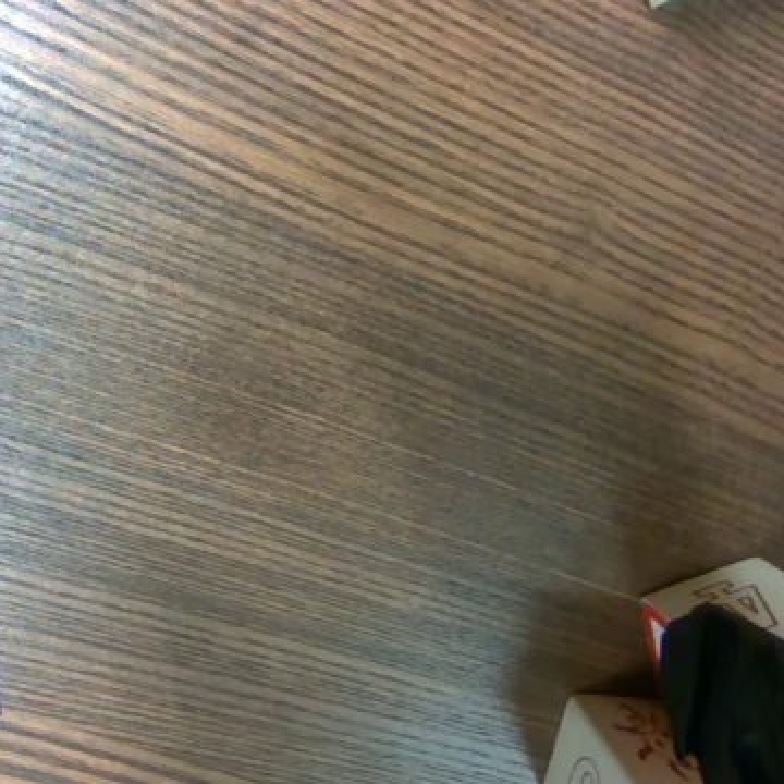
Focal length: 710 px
- How far the fingers are from the small wooden cube near <613, 750>?
- 8.8 centimetres.
